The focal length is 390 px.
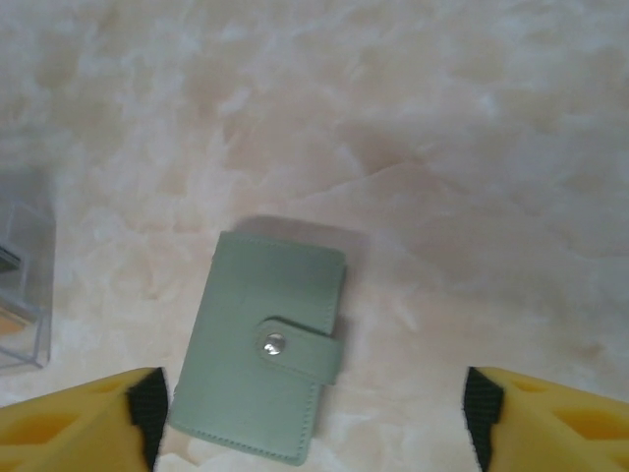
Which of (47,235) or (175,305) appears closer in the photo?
(175,305)

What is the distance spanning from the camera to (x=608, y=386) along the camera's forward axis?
6.96 inches

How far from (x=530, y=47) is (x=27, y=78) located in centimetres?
35.9

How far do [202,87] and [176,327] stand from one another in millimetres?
161

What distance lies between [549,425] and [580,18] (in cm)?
25.5

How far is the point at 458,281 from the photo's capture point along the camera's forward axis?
0.660 feet

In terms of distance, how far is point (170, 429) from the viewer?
210mm

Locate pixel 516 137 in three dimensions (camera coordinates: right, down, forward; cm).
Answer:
(11.2, -5.7, 21.4)

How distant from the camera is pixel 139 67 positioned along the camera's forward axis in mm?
279

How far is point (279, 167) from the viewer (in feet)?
0.778

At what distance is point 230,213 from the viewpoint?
0.236 meters

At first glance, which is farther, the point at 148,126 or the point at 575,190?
the point at 148,126

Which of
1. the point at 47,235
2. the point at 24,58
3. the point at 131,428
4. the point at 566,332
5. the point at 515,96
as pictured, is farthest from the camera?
the point at 24,58

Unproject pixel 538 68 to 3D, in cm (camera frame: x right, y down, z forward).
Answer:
(12.9, -9.9, 22.1)

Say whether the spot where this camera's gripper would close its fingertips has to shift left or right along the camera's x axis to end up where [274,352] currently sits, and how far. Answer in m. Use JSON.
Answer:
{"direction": "left", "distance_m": 0.020}

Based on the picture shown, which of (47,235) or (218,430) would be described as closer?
(218,430)

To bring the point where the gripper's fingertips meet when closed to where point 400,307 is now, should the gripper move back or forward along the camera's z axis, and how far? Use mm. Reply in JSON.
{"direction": "forward", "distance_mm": 110}

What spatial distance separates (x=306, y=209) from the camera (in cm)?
22.7

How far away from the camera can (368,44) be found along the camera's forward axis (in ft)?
0.809

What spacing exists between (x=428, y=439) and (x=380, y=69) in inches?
8.30

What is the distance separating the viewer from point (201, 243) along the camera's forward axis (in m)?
0.235

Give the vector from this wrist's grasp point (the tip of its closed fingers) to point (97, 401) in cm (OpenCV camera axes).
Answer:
(-4.2, -0.5, -2.1)

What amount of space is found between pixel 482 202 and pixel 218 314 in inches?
6.02

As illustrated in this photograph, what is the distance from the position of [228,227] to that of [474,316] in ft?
0.479

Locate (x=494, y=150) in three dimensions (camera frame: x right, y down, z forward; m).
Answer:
(0.100, -0.050, 0.214)

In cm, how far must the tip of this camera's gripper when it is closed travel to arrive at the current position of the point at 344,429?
11.8

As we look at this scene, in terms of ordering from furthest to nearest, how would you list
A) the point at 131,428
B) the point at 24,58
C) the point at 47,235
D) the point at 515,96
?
1. the point at 24,58
2. the point at 47,235
3. the point at 515,96
4. the point at 131,428
